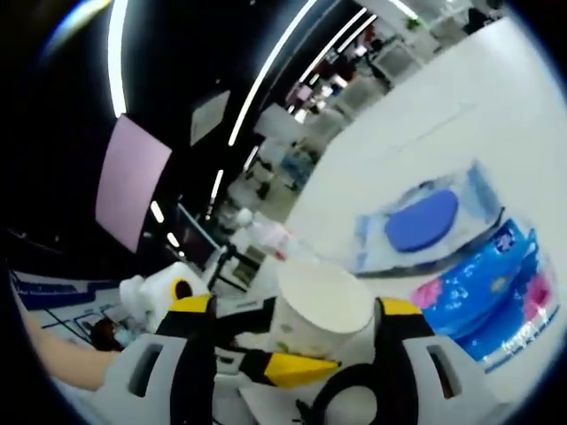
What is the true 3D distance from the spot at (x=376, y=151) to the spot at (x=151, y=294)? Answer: I'd say 531 millimeters.
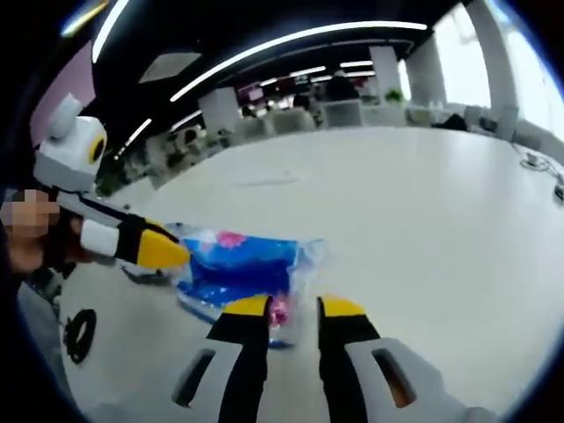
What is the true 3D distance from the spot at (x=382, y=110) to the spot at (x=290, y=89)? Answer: I'd say 1581 millimeters.
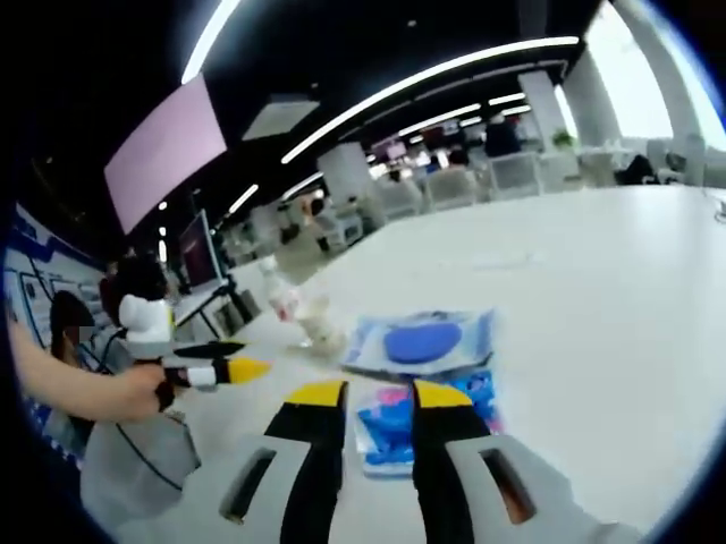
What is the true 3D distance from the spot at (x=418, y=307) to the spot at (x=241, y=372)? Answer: I'd say 299 millimeters.
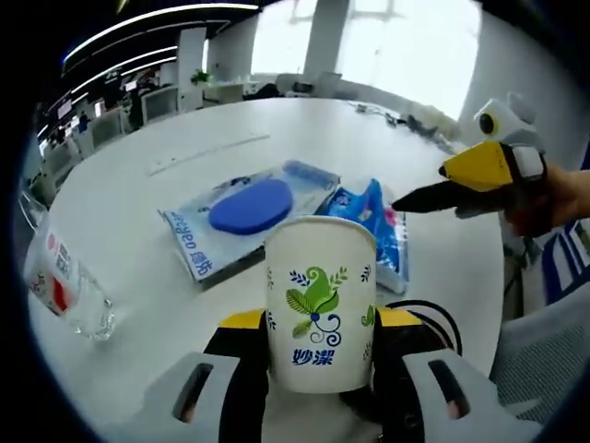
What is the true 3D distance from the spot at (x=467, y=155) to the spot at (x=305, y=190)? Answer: I'd say 205 millimeters.
